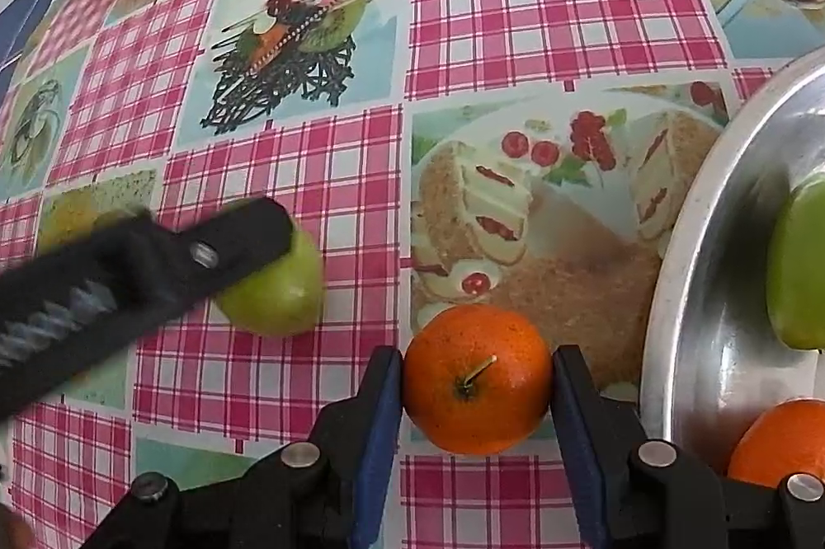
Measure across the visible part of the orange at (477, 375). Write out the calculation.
Actual size ~ 3.7 cm
Endpoints: (471, 453), (483, 304)
Apparent size = sqrt((483 - 471)**2 + (453 - 304)**2) = 149 px
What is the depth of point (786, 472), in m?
0.092
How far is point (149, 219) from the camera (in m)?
0.067
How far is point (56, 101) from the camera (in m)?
0.264
